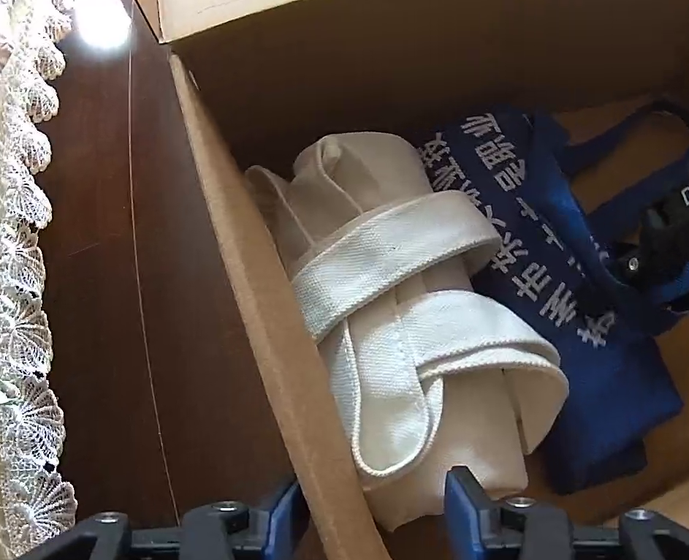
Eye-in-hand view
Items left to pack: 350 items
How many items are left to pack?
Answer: There are 350 items left to pack.
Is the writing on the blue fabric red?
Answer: No, it's white.
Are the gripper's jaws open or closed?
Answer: Open
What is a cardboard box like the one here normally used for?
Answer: Storing or shipping things
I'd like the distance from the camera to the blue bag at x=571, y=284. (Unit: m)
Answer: 0.222
